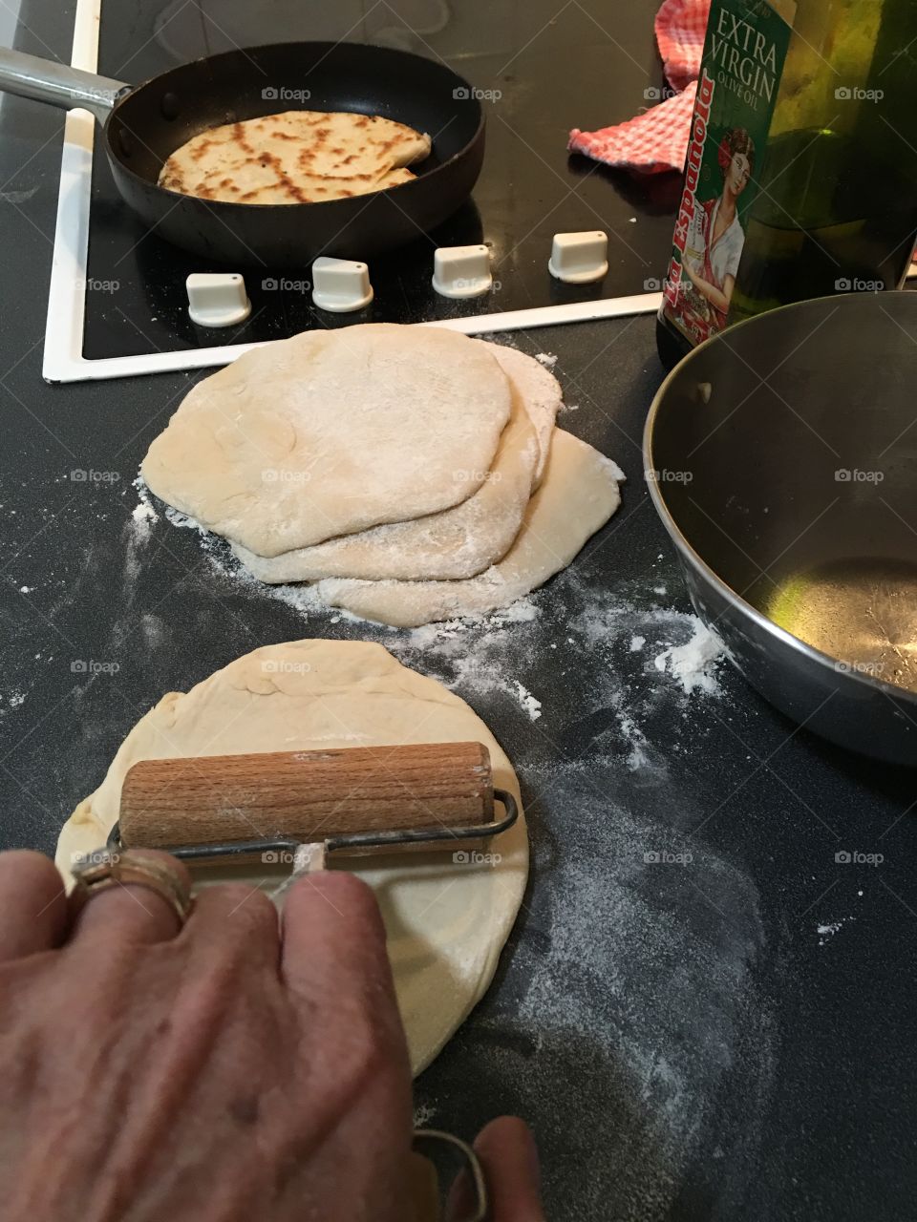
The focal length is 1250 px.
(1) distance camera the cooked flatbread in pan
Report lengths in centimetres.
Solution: Approximately 68 cm
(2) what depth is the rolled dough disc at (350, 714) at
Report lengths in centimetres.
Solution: Approximately 46 cm
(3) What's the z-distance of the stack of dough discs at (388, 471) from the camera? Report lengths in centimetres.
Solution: Approximately 52 cm
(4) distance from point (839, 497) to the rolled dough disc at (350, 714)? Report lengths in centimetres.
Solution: Approximately 22 cm
